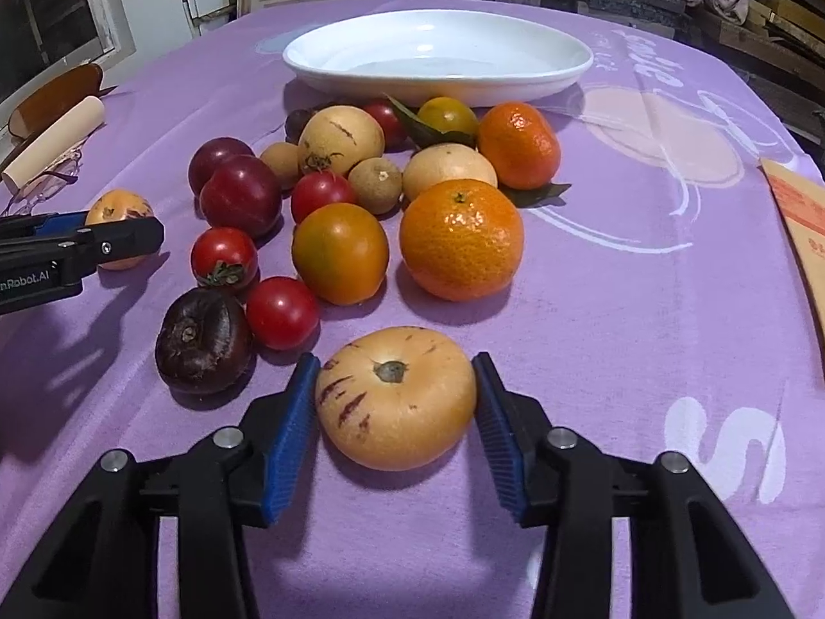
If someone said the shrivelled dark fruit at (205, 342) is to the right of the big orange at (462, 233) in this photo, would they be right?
no
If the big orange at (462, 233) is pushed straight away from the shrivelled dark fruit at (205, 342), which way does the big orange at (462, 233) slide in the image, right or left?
right
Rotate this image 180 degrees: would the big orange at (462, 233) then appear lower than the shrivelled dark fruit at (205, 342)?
yes
